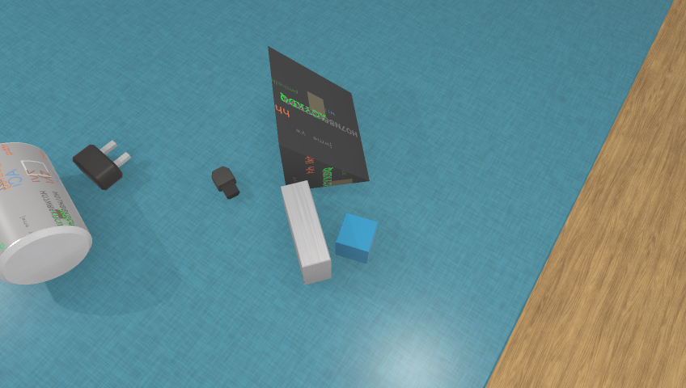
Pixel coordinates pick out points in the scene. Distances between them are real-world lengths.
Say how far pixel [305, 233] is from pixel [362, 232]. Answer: About 5.4 centimeters.
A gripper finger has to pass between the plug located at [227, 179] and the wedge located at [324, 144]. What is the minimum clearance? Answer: About 4.6 centimeters.
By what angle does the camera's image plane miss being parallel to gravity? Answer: About 62 degrees.
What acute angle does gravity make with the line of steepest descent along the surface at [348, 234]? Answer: About 90 degrees.
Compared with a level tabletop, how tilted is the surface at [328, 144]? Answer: About 45 degrees.
